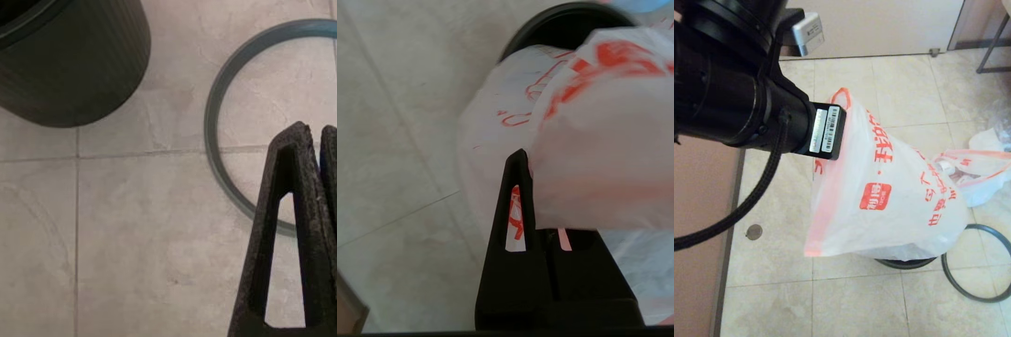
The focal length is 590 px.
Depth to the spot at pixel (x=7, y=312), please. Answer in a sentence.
The camera sees the spot at pixel (x=7, y=312) at a depth of 26.8 inches.
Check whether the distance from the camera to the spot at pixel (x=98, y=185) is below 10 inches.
no
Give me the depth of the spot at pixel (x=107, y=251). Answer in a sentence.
The camera is separated from the spot at pixel (x=107, y=251) by 26.5 inches.
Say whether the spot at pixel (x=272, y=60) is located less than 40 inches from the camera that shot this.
yes
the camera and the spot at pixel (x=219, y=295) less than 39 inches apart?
yes
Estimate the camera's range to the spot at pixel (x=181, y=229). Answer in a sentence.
Seen from the camera, the spot at pixel (x=181, y=229) lies at a depth of 26.1 inches.
